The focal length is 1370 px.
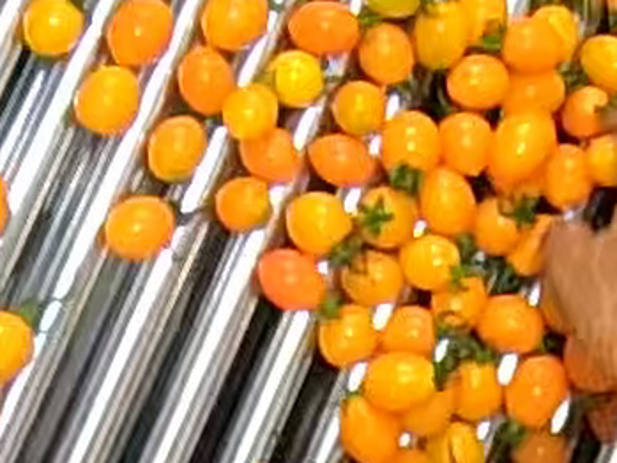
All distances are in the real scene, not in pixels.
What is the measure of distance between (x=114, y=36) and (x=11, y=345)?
0.413ft

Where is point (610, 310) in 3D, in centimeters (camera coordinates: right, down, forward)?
(10.0, 2.6, 45.0)

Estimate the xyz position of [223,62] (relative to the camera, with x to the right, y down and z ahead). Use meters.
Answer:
(-0.034, -0.067, 0.542)

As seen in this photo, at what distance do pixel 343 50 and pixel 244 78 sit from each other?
42 millimetres

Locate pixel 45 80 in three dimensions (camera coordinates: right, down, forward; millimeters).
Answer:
(-103, -59, 536)

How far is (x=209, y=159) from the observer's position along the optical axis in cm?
54.9

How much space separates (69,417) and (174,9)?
6.60 inches

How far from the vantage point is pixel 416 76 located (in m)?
0.571

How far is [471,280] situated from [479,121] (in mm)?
66

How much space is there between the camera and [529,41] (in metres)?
0.567

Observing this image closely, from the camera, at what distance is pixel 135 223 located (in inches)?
20.95

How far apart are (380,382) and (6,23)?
205 millimetres

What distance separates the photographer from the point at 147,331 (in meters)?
0.556

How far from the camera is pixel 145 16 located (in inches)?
21.17

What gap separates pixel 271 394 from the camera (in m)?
0.569

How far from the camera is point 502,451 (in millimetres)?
584

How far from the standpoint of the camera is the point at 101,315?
1.809ft

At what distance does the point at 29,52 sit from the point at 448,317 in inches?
7.82
